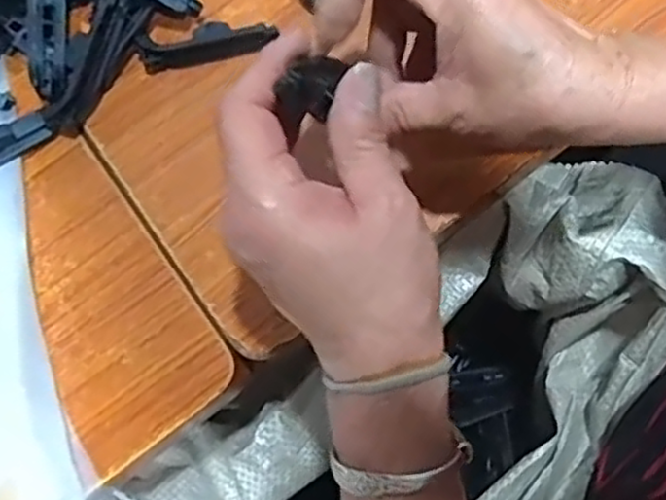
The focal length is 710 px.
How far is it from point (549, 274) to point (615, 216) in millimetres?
54

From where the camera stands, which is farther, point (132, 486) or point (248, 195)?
point (132, 486)

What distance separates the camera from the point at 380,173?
0.875ft

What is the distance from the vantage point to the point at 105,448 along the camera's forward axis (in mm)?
378

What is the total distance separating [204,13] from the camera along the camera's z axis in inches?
16.22

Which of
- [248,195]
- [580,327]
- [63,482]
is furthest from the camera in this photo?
[580,327]

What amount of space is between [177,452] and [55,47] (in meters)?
0.26

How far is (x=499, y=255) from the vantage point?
0.44 m

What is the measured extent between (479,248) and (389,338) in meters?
0.18

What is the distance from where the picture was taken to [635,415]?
40.0 centimetres

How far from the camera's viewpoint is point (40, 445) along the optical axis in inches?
14.69

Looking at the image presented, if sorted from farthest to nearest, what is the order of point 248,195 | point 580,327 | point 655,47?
point 580,327 > point 655,47 > point 248,195

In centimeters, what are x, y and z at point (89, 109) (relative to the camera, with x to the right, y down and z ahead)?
(-12.9, -7.7, 40.6)

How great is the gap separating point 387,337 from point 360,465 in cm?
5.1

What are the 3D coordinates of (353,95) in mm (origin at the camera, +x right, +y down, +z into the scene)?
(9, -60, 273)

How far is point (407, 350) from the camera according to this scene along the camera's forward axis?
0.860 feet

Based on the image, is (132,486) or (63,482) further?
(132,486)

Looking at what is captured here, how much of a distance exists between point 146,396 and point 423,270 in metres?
0.18

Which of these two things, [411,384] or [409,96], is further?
[409,96]

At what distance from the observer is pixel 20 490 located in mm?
368

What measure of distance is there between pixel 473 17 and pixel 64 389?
0.28m

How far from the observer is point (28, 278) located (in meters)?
0.40

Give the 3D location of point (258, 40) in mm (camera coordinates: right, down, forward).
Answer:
(-39, -116, 397)
